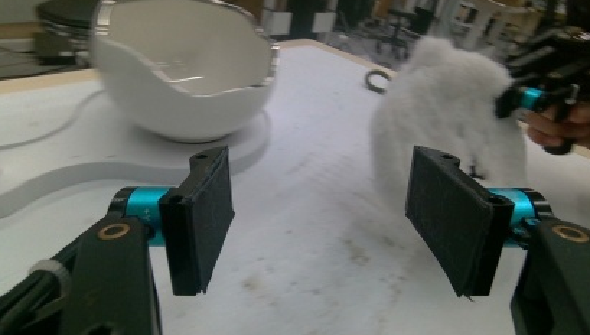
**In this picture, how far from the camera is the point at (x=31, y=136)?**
22 centimeters

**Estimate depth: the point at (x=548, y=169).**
39 centimeters

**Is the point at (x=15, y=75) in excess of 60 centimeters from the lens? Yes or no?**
yes

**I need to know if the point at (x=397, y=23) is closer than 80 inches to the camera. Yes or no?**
no

